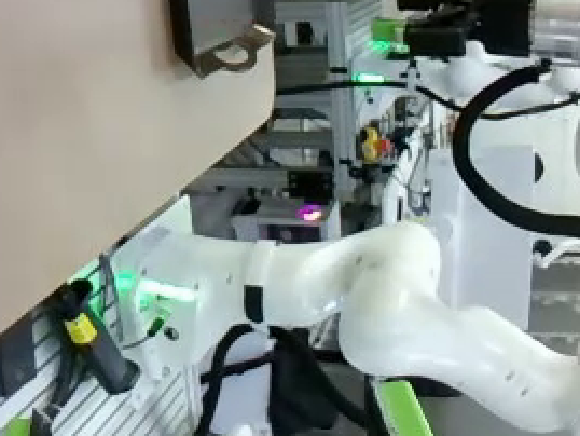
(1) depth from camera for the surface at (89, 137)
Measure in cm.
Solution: 64.5
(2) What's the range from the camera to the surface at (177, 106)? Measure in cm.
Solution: 81.5
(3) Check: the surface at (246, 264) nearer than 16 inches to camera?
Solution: no
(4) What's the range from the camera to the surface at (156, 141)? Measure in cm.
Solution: 76.8
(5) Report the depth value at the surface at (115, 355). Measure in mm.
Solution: 919
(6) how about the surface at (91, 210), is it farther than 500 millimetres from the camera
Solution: yes
